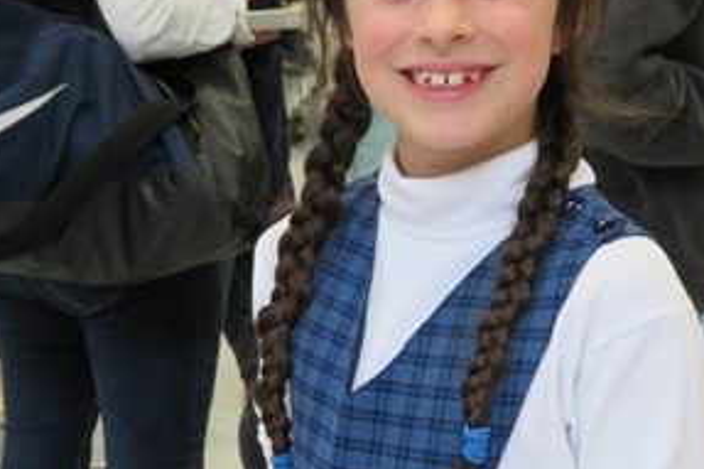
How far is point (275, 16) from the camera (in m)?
2.207
